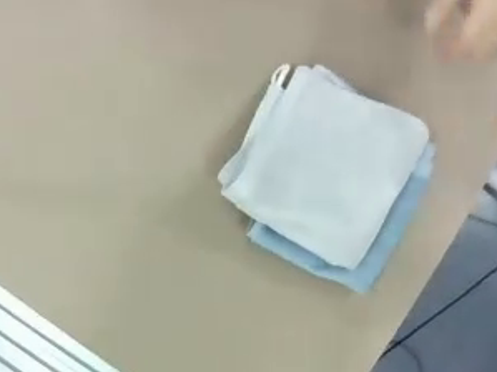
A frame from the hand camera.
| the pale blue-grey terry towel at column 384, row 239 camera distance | 62.6 centimeters |
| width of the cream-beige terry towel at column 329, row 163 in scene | 17.7 centimeters |
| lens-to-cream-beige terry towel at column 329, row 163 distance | 64.2 centimeters |
